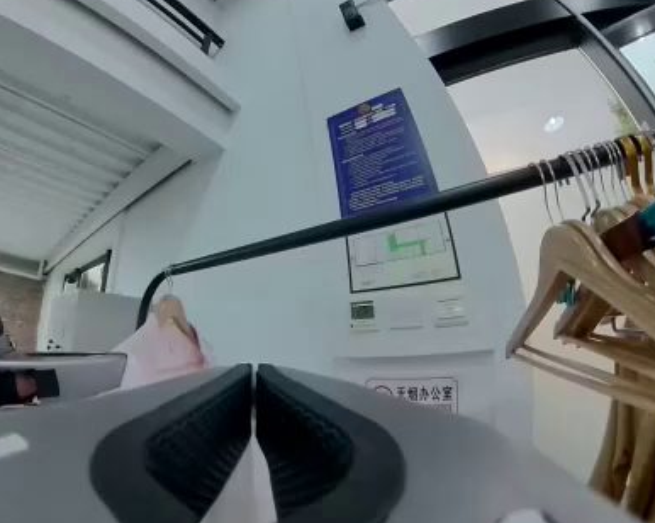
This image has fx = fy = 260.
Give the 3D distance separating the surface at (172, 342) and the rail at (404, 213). 48.3 cm.
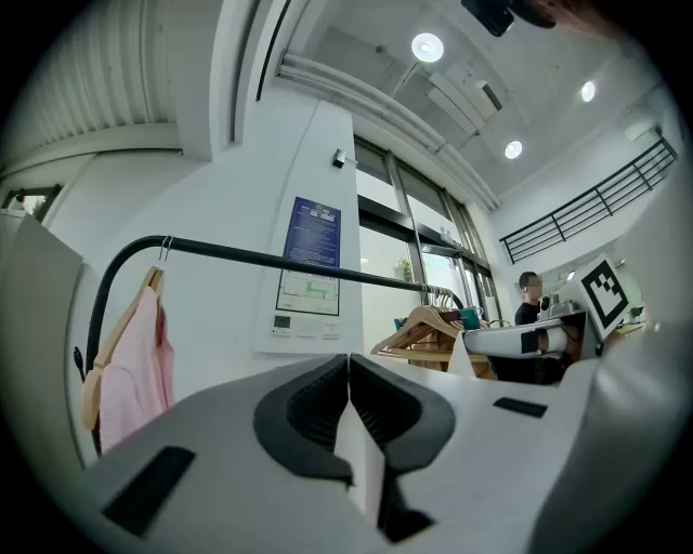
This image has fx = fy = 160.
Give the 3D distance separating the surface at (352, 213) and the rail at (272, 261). 87.7 cm.
